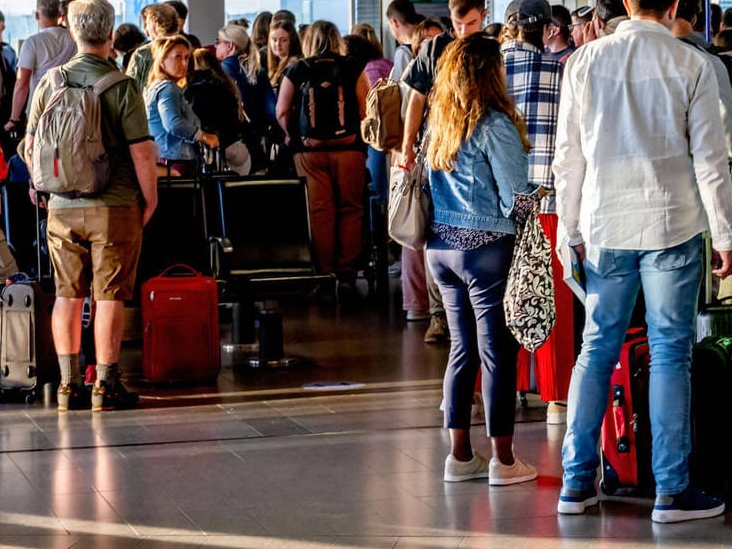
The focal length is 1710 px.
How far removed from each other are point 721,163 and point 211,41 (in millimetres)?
14749

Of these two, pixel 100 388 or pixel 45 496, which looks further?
pixel 100 388

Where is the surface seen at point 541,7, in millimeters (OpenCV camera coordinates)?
(738, -1123, 7180)

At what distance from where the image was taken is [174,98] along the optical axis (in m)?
9.55

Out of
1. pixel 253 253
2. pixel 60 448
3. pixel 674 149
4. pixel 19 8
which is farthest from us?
pixel 19 8

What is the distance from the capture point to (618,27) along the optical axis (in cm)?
555

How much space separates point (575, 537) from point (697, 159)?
4.14ft

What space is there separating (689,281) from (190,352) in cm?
380

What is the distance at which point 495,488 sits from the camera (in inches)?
243

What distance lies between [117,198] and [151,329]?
109 centimetres

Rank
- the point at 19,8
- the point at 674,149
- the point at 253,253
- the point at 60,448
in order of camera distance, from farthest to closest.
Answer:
the point at 19,8 → the point at 253,253 → the point at 60,448 → the point at 674,149

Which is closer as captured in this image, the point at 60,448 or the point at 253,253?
the point at 60,448

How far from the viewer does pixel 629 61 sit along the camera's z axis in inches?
214

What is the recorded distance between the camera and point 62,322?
8059mm

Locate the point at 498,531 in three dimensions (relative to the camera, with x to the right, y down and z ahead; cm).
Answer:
(43, 83, 556)

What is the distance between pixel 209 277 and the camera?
8.94m

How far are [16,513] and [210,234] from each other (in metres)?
4.04

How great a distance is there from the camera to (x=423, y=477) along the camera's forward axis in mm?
6403

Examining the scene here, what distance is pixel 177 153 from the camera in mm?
9939

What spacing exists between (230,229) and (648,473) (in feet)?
13.8

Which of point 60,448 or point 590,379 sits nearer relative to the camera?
point 590,379

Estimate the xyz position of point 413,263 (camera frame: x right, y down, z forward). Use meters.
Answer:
(0.29, -0.07, 10.48)

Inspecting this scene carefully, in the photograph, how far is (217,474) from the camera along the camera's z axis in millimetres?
6568
